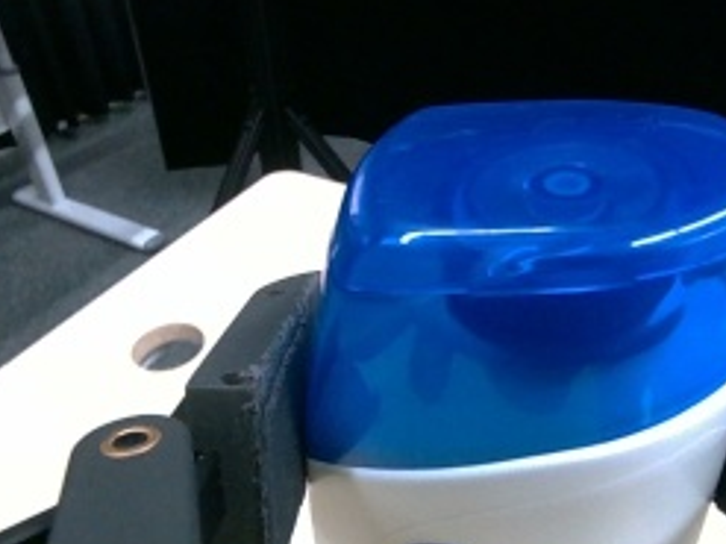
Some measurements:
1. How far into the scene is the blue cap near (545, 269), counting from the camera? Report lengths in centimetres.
6
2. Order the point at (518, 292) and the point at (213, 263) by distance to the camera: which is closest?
point at (518, 292)
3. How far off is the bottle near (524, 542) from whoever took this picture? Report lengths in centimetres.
7
